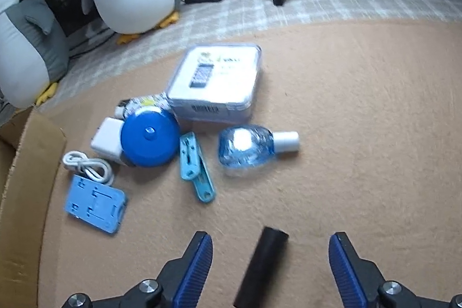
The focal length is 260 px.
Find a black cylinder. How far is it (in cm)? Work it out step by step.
Position in the image: (271, 245)
Endpoints: (248, 265), (273, 276)
Size in the image = sqrt((273 - 248)^2 + (276 - 265)^2) = 27 px
Real size: about 1.5 cm
Distance from the camera = focal length * real size / size in the image = 260 * 1.5 / 27 = 14.4 cm
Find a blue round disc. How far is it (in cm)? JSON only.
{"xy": [151, 132], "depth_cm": 18.3}
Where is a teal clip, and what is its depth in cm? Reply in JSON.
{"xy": [193, 164], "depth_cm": 16.1}
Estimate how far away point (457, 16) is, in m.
0.230
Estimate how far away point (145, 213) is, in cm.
18.0
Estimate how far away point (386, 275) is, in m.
0.135
